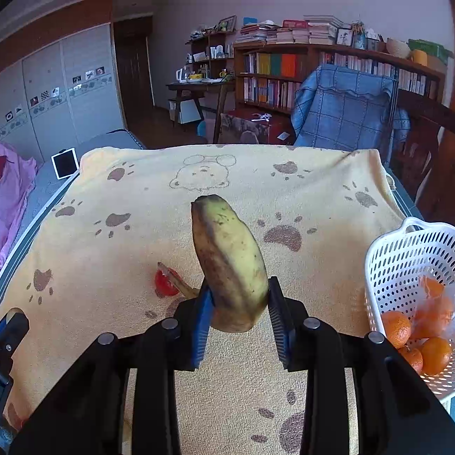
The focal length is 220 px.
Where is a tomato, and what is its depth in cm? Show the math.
Location: (164, 286)
Edge pixels: (154, 277), (172, 296)
Apparent span = sqrt((172 - 154)^2 + (296 - 277)^2) = 26 px
Actual span: about 2.6 cm
Distance = focal length * actual span / apparent span = 220 * 2.6 / 26 = 22.0 cm
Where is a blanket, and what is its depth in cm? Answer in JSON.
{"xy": [314, 207], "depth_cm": 29.2}
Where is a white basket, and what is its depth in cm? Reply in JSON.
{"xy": [403, 250], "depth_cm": 18.0}
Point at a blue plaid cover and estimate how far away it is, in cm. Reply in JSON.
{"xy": [343, 106], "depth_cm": 87.0}
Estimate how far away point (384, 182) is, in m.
0.328
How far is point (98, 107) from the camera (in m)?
2.437
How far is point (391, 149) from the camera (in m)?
0.789
